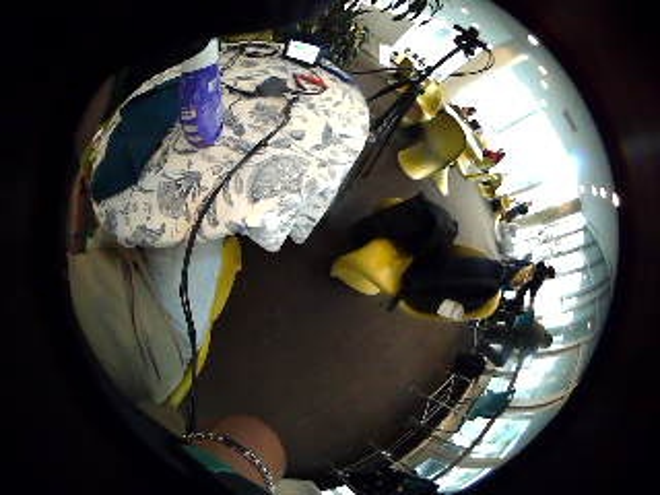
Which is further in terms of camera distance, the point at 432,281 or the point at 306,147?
the point at 432,281

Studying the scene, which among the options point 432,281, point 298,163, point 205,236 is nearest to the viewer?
point 205,236

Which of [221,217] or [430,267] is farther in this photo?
[430,267]

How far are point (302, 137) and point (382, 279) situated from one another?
0.585 meters

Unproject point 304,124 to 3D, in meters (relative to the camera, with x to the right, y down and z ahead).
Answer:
(-0.063, -0.230, 0.277)

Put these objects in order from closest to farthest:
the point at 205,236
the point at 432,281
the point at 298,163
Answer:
the point at 205,236 → the point at 298,163 → the point at 432,281

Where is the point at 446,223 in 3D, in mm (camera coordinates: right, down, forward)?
(448, -56, 559)

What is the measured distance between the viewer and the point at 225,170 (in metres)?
0.205

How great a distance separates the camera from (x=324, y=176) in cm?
27.5

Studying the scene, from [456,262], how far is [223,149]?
808 millimetres

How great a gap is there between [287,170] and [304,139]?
81 millimetres

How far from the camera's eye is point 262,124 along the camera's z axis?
24.1 centimetres

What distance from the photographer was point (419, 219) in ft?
2.003

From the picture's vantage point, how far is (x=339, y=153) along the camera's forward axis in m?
0.297

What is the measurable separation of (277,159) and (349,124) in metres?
0.204

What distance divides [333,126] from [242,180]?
226mm

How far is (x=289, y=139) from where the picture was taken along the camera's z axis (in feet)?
0.851

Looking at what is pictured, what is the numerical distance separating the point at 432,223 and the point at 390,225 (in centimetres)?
18.3

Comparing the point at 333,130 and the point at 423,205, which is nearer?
the point at 333,130

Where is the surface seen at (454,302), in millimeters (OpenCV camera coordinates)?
(458, 248, 492)

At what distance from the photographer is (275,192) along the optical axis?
9.23 inches

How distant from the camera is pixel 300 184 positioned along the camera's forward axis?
25.3 cm

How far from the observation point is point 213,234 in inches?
7.46
